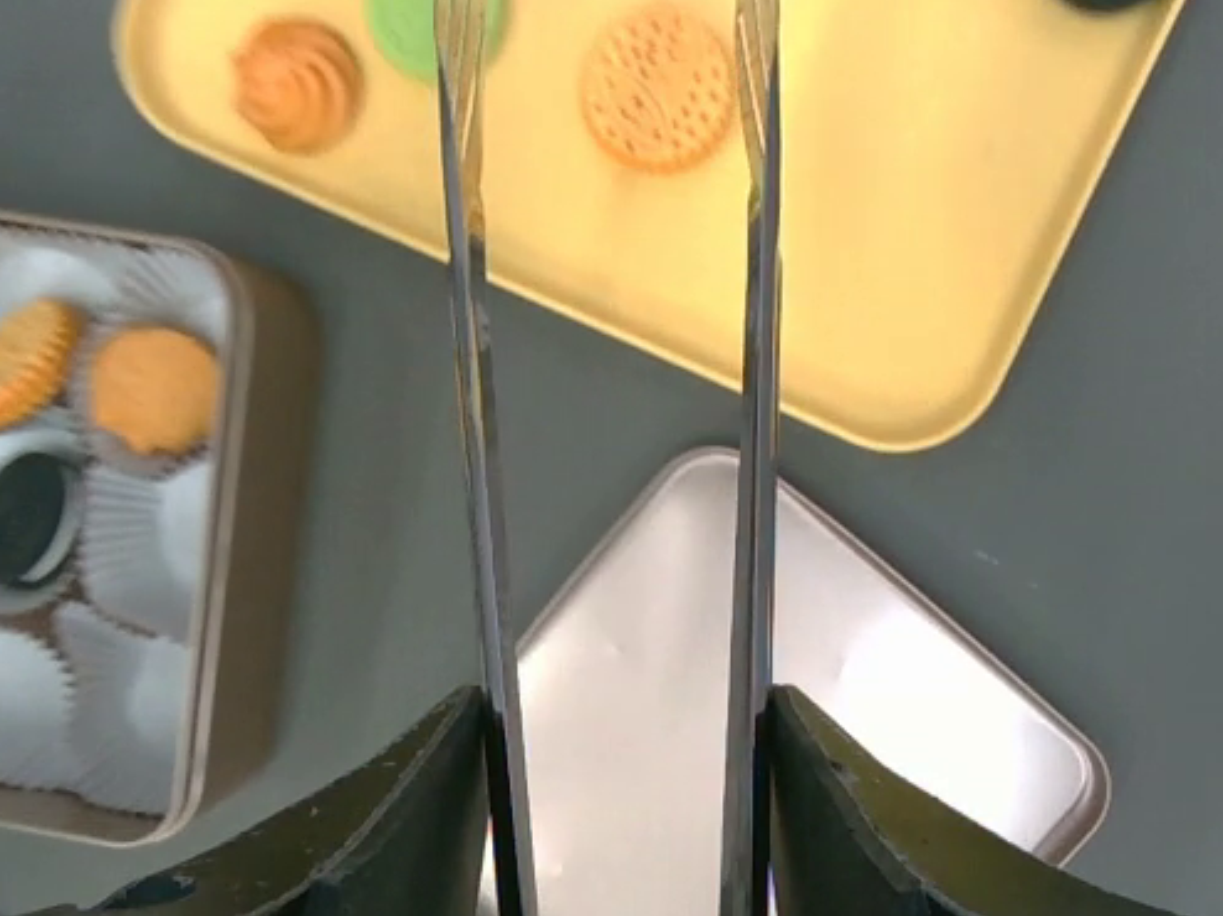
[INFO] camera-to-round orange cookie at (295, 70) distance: 30.7 centimeters.
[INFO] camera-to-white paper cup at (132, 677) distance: 33.0 centimeters.
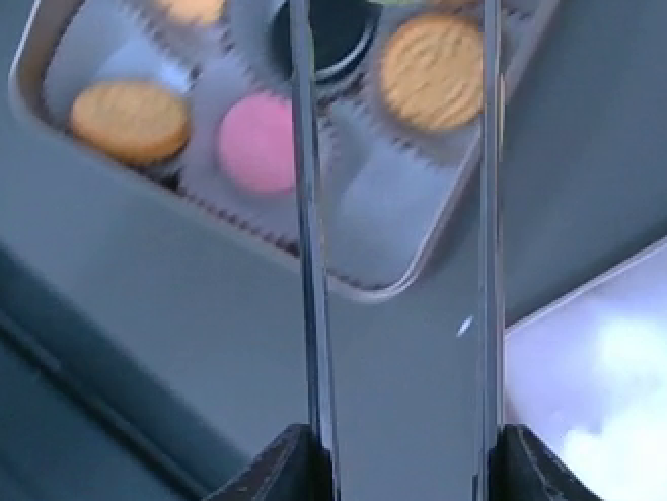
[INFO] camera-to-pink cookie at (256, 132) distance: 33.7 centimeters.
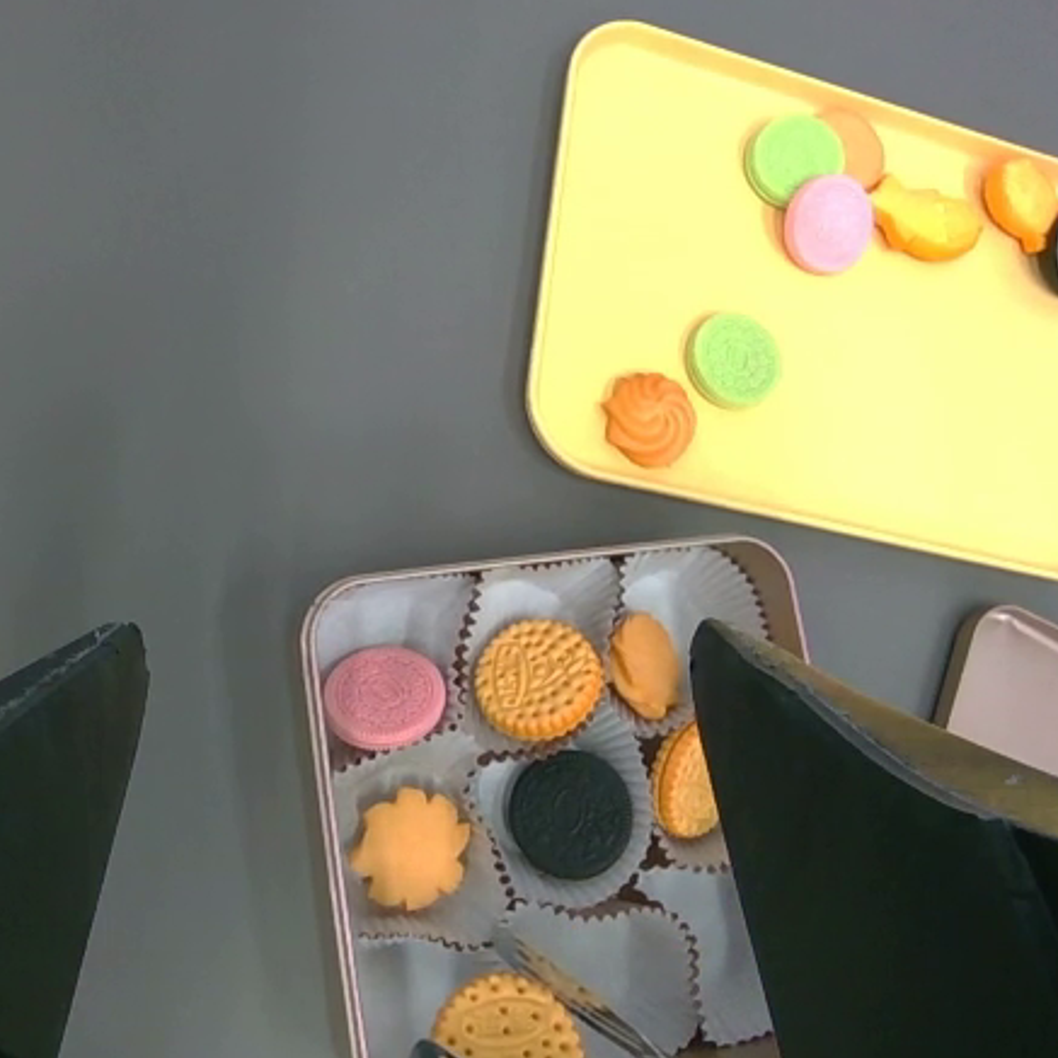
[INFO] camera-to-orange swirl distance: 39.7 centimeters.
